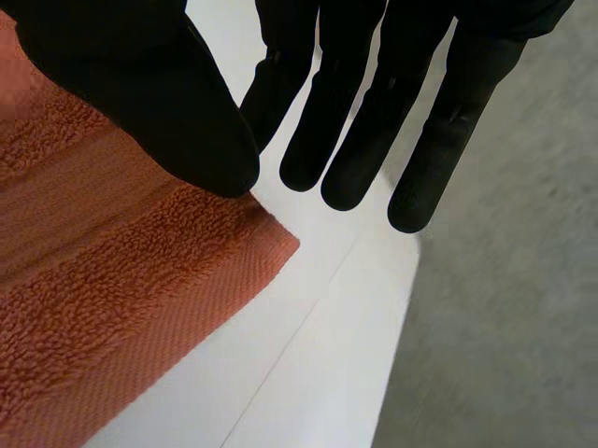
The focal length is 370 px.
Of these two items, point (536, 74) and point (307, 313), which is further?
point (536, 74)

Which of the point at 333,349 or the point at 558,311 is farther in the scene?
the point at 558,311

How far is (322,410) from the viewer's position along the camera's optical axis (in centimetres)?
28.5

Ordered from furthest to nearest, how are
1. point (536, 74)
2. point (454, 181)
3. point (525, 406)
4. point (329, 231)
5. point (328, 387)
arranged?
point (525, 406), point (454, 181), point (536, 74), point (329, 231), point (328, 387)

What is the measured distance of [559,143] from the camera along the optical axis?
507mm

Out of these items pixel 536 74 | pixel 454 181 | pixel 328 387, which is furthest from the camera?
pixel 454 181

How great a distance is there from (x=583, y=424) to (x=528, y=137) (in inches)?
21.41

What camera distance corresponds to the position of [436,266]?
2.158 feet

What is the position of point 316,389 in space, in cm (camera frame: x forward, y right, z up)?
(28.8, 1.6, -13.3)

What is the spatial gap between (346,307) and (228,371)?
0.540 feet

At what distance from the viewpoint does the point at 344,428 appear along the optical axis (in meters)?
0.297

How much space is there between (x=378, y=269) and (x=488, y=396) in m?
0.477

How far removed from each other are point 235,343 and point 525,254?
0.532 meters

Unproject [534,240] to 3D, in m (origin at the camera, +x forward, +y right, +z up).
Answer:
(0.571, 0.374, -0.030)

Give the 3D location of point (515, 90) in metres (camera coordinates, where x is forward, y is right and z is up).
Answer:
(0.503, 0.303, 0.181)

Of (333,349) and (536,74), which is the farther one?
(536,74)

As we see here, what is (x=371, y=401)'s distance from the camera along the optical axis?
13.35 inches

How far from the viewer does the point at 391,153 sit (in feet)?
1.997

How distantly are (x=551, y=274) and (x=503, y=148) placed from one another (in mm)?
222

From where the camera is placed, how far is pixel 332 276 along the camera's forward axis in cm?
37.0

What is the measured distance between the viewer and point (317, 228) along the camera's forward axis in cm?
38.3

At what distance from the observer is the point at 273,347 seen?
27.0cm

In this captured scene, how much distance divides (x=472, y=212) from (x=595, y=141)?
182mm
